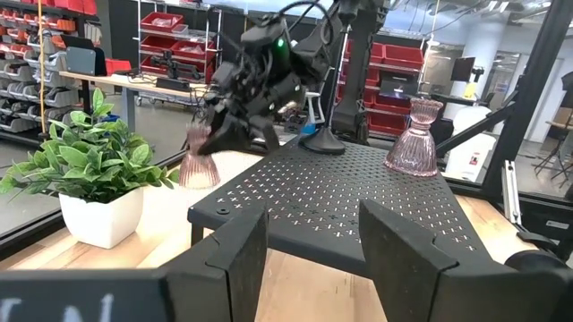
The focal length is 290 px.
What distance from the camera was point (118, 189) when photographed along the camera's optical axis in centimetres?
33.6

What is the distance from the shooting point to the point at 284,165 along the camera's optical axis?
0.33 m

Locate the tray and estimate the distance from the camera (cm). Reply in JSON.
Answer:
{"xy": [340, 201], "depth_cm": 25.7}

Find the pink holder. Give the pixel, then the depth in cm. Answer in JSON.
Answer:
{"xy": [198, 161], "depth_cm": 45.4}

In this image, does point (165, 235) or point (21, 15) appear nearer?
point (165, 235)

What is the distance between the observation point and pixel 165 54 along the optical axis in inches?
90.68

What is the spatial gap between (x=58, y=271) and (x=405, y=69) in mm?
4788

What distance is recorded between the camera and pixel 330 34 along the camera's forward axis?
20.97 inches

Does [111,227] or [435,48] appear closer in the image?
[111,227]

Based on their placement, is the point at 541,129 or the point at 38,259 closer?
the point at 38,259

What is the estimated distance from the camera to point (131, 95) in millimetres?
2583

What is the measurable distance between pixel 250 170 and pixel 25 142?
3.23m

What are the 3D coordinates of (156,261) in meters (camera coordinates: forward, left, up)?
(0.344, 0.159, -0.117)

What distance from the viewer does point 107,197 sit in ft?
1.10

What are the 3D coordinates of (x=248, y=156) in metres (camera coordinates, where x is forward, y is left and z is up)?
(0.767, 0.107, 0.021)

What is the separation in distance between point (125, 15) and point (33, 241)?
512.0cm

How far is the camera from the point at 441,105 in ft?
1.23

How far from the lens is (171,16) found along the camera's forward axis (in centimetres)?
469.6

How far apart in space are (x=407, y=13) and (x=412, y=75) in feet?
2.90
